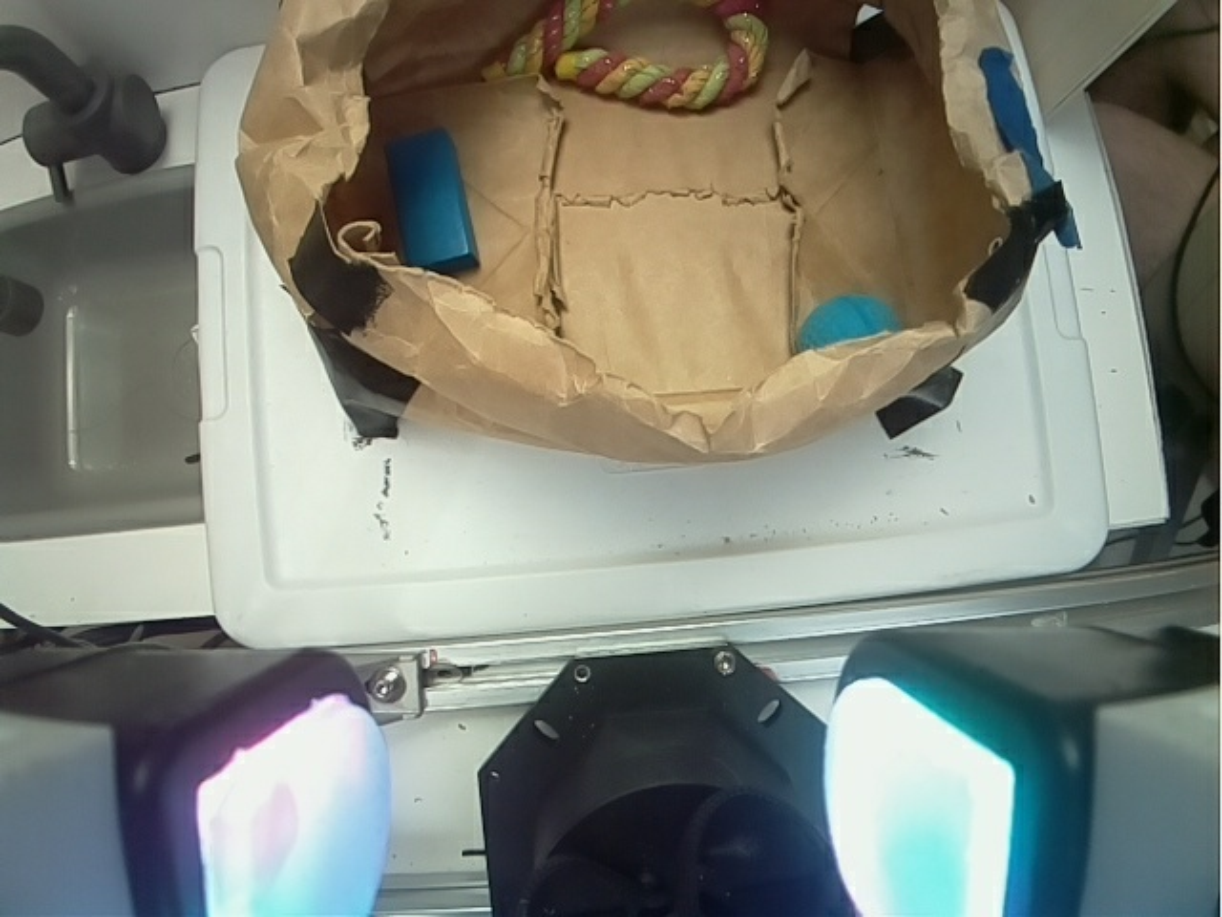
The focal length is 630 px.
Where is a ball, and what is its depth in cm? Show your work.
Location: (848, 321)
Opposite edges: (800, 329), (890, 309)
Apparent span = √((890 − 800)² + (329 − 309)²) = 92 px
Physical span ≈ 3.5 cm
Distance from the camera = focal length × physical span ÷ apparent span = 630 × 3.5 ÷ 92 = 24.0 cm
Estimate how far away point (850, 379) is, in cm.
16.5
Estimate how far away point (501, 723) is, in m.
0.273
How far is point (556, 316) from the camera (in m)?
0.278
